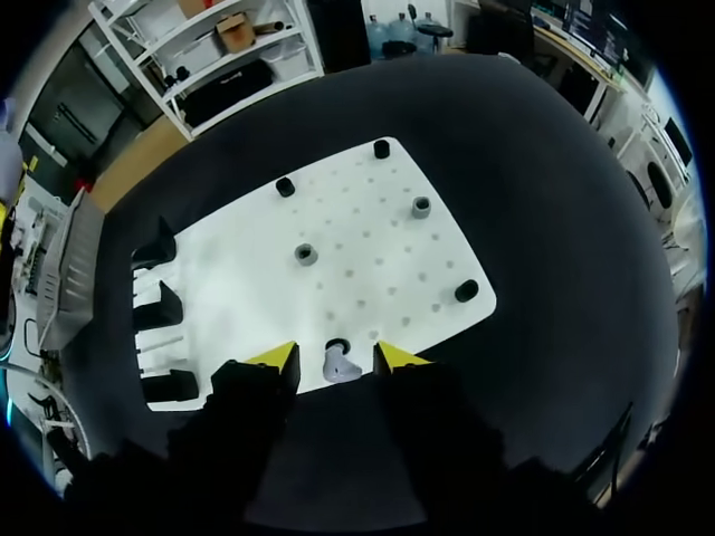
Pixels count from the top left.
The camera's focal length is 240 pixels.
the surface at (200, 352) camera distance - 143 mm.
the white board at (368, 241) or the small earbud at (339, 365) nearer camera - The small earbud.
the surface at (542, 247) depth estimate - 131 mm.
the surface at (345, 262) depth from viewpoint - 148 mm.
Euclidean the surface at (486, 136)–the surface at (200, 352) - 308 mm.
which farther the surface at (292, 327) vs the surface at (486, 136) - The surface at (486, 136).
